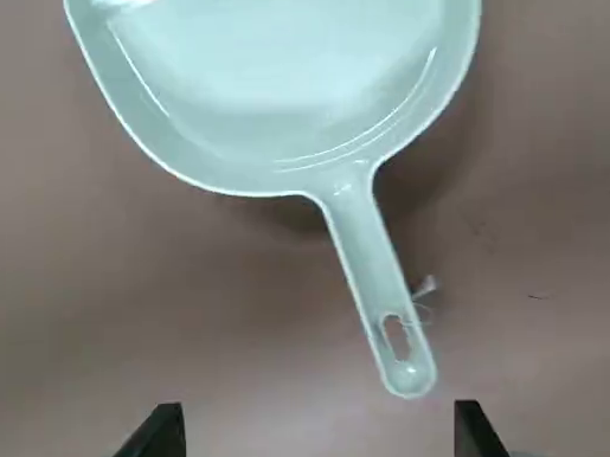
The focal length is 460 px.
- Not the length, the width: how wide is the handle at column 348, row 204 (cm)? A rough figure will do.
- 3 cm
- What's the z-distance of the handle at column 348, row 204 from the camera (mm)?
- 250 mm
